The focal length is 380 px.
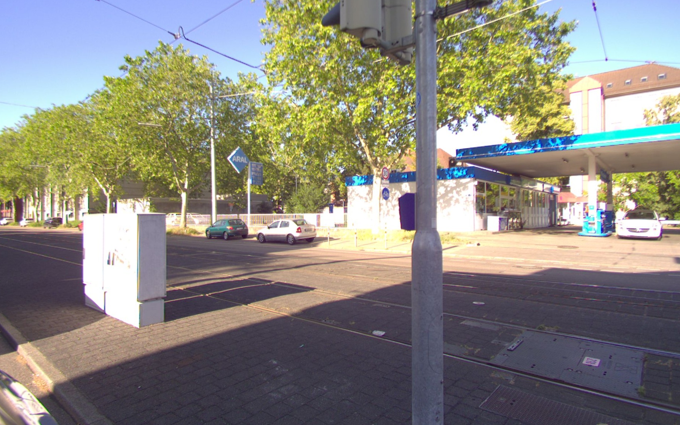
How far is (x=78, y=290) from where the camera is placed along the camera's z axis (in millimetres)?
7014

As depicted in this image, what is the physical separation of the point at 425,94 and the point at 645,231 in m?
22.2

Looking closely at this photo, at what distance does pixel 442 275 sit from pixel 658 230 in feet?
53.3

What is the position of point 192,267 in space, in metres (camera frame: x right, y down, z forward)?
(-4.05, 1.47, 10.24)

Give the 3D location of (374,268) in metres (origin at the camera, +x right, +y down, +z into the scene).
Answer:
(0.89, 1.40, 9.81)

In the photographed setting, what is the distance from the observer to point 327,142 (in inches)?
893

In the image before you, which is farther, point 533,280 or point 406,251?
point 406,251

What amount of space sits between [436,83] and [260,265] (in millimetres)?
9370

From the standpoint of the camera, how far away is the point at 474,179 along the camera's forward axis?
23.3 m

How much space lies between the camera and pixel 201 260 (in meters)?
11.9

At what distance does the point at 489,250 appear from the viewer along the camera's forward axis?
1626 cm

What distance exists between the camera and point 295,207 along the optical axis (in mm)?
36148

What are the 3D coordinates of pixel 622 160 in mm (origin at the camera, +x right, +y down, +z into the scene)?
(17946, -3189, 24888)

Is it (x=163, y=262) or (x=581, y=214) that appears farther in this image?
(x=581, y=214)

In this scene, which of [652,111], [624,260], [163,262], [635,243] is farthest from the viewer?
[652,111]

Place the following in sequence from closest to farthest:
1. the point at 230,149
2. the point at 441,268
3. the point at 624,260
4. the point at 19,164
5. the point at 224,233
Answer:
the point at 441,268
the point at 624,260
the point at 224,233
the point at 230,149
the point at 19,164

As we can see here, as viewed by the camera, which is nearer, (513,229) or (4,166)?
(513,229)

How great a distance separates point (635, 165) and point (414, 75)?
106 ft

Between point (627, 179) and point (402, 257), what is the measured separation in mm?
35668

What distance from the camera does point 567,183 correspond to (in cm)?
5976

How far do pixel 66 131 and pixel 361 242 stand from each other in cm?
3985

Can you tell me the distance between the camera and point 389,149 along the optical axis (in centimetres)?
2052

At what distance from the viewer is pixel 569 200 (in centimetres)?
4888
